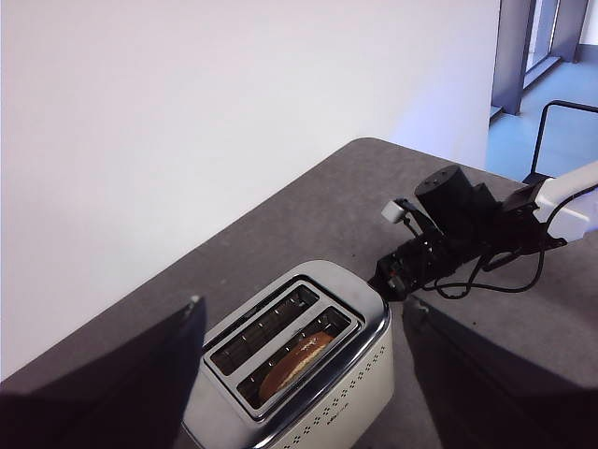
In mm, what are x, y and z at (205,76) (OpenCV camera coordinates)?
(-179, -264, 756)

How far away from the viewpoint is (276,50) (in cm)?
84.2

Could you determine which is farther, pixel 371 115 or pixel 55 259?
pixel 371 115

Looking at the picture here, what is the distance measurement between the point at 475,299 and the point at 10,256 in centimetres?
72.7

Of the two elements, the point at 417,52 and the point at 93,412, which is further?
the point at 417,52

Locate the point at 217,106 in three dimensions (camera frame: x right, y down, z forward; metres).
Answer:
(-0.167, -0.223, 0.797)

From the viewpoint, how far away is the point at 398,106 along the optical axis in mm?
1217

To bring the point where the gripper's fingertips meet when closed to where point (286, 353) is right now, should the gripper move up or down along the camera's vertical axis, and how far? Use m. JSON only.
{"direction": "down", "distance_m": 0.112}

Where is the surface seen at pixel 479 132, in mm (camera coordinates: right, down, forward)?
(684, -365, 1678)

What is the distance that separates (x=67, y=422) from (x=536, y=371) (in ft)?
0.281

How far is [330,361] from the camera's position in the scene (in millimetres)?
438

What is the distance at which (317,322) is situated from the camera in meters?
0.488

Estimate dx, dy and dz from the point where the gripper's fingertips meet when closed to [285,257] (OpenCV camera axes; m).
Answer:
(-0.041, 0.037, 0.699)

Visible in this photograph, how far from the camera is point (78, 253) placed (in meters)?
0.722

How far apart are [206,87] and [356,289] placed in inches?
18.89

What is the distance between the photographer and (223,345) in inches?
18.83

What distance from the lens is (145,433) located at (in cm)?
9.1

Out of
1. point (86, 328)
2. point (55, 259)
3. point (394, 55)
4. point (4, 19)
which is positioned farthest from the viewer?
point (394, 55)

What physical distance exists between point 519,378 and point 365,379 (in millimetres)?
416

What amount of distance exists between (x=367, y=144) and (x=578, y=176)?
27.32 inches

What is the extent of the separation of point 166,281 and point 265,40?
503 millimetres

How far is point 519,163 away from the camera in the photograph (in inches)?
89.73

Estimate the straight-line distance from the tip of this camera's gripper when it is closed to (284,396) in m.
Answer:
0.319

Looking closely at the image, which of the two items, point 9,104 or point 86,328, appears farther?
point 86,328

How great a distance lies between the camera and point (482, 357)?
90 millimetres

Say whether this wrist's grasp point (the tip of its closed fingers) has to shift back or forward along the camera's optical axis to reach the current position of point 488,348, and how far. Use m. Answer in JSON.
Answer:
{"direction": "back", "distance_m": 0.037}

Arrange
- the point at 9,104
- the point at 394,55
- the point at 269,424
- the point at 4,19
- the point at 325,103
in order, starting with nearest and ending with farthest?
1. the point at 269,424
2. the point at 4,19
3. the point at 9,104
4. the point at 325,103
5. the point at 394,55
